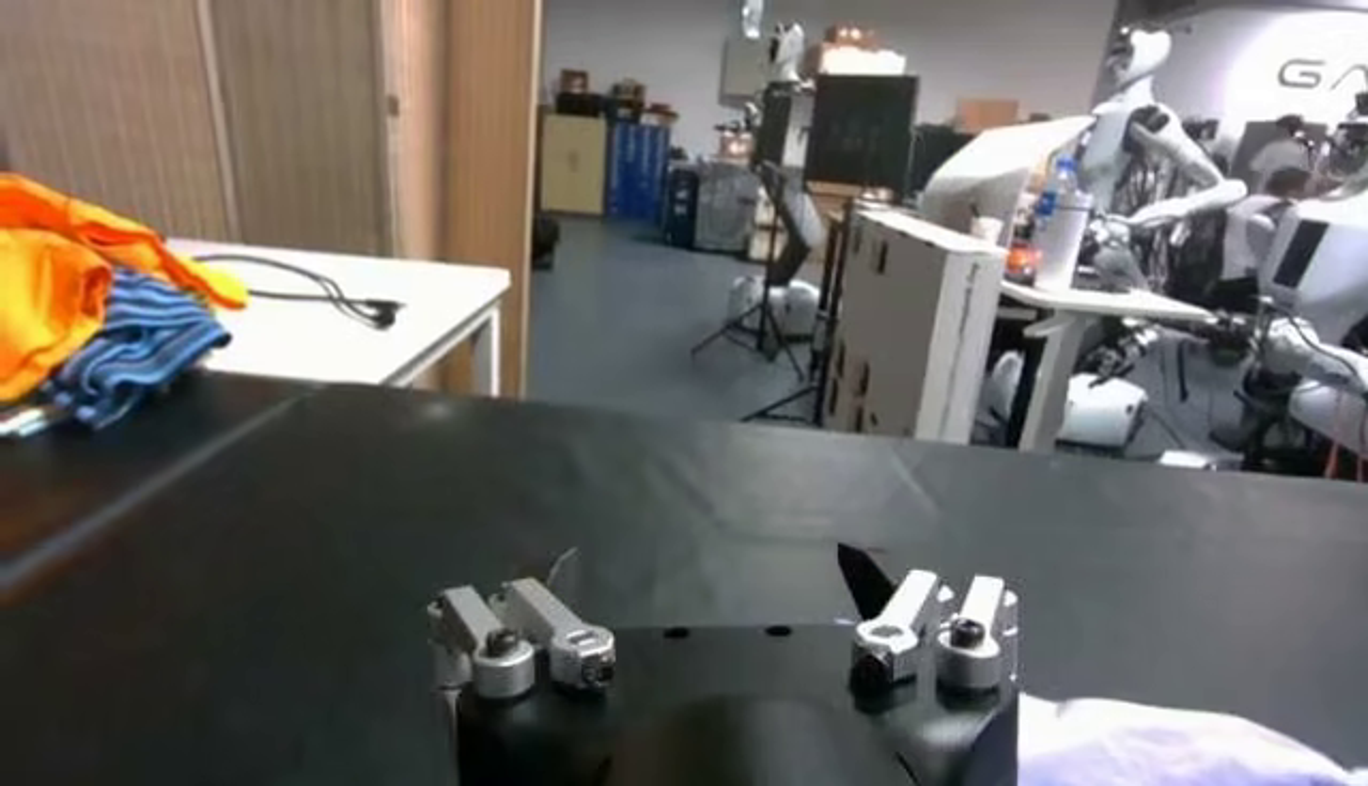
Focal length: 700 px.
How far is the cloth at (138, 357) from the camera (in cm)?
58.0
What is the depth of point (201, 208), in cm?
188.3
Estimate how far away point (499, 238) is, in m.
2.081
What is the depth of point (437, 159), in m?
2.080
